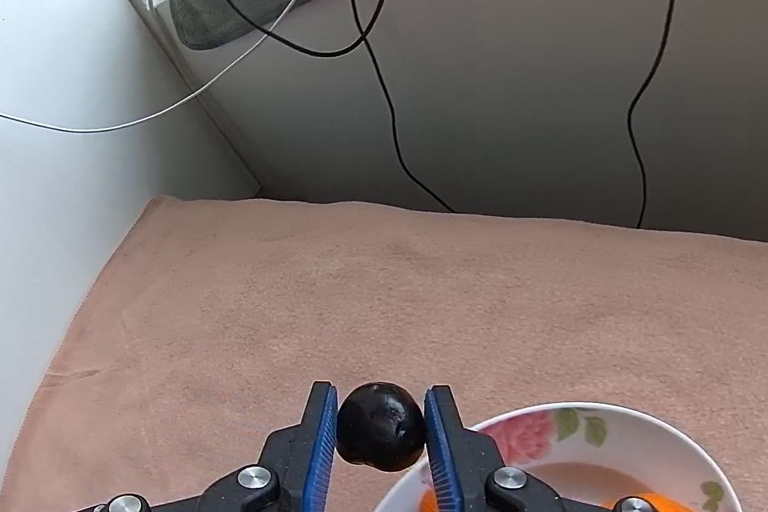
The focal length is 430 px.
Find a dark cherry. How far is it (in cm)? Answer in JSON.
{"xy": [382, 431], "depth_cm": 10.6}
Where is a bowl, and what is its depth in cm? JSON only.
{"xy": [598, 452], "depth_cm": 16.0}
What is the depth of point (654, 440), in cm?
14.6
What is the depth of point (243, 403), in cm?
26.3
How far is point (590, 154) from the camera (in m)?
0.338
